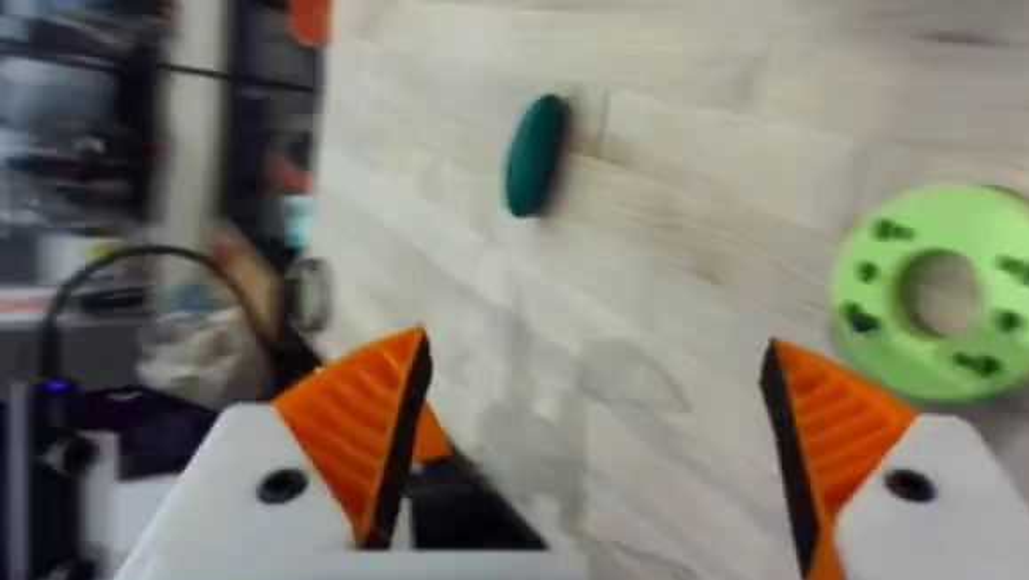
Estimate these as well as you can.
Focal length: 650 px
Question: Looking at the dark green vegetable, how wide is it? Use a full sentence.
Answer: In reality, the dark green vegetable is 33mm wide.

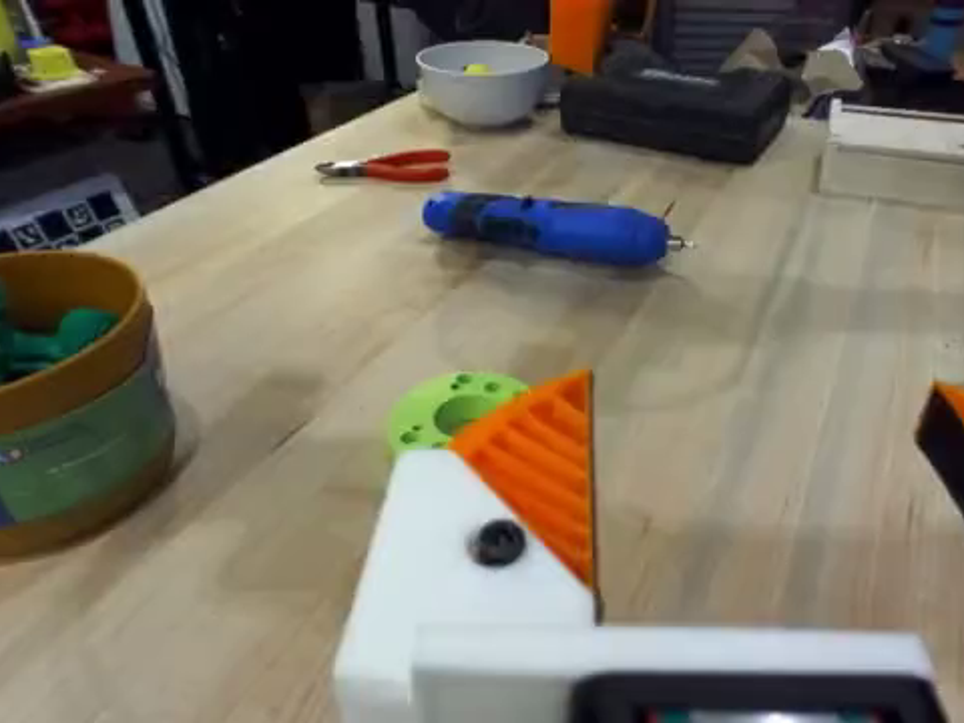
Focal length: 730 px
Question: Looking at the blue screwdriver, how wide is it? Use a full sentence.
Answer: In reality, the blue screwdriver is 42mm wide.

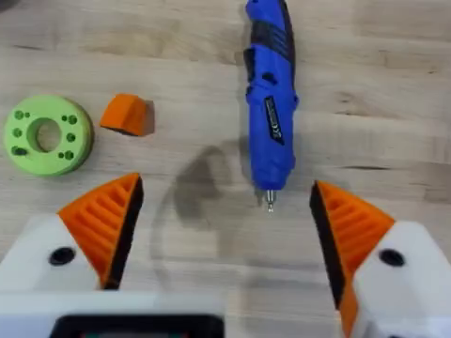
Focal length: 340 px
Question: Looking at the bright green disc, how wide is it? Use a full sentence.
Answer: In reality, the bright green disc is 91mm wide.

